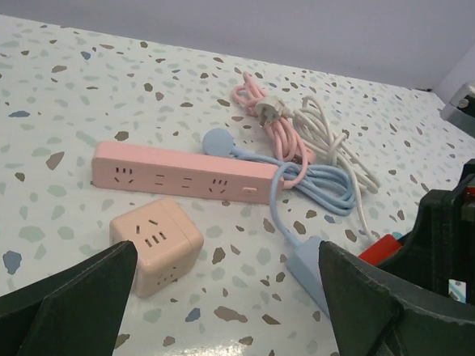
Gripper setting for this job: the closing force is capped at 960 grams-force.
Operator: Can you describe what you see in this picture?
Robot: A pink bar-shaped block, a pink cube, and bundled pink, white and blue cords lie on a pale speckled surface, with dark gripper parts at the edges of the view.
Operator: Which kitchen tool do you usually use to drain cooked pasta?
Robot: A colander.
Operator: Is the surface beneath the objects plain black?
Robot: No, it's pale and speckled.
Operator: Is the point at (380,247) on the gripper's right or left side?
Robot: right
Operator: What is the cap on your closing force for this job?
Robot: My closing force is capped at 960 grams-force.
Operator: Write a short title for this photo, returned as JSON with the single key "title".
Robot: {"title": "Bundled Cords and Pink Blocks on a Speckled Surface"}
